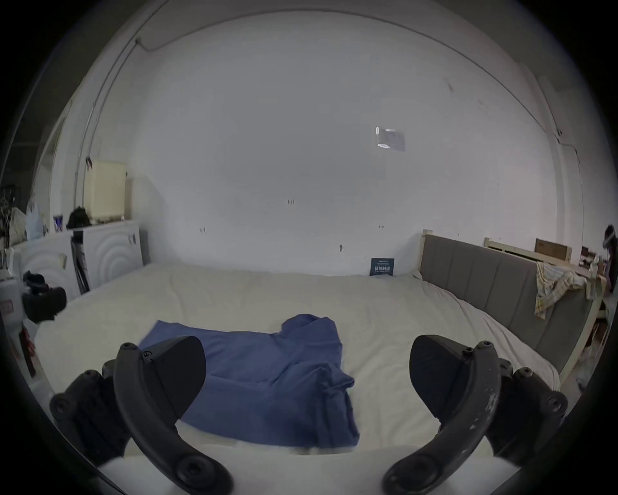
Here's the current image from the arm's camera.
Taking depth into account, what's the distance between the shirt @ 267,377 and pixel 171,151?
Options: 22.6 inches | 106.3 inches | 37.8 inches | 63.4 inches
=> 63.4 inches
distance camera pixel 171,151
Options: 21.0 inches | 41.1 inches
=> 41.1 inches
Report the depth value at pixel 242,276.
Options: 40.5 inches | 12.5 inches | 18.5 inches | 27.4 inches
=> 40.5 inches
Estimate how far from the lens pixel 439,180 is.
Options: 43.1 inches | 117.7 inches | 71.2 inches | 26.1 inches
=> 43.1 inches
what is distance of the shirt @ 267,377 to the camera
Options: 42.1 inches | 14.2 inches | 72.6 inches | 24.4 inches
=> 14.2 inches
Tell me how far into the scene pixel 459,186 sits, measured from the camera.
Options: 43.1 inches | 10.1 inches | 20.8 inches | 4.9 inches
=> 43.1 inches
